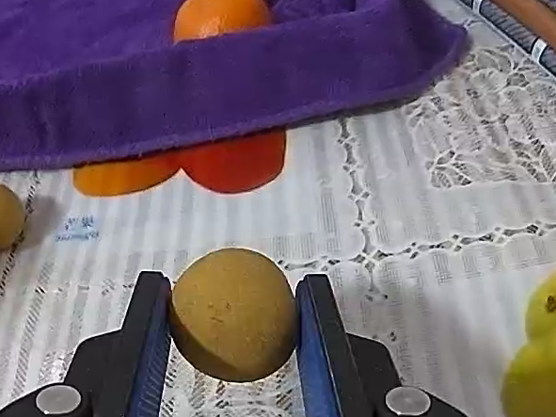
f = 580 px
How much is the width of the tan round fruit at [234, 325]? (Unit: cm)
roughly 2.4cm
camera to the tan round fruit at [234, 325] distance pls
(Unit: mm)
roughly 104mm
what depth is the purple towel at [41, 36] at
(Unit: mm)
roughly 305mm
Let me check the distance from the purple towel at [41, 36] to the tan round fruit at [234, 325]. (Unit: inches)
roughly 9.7in
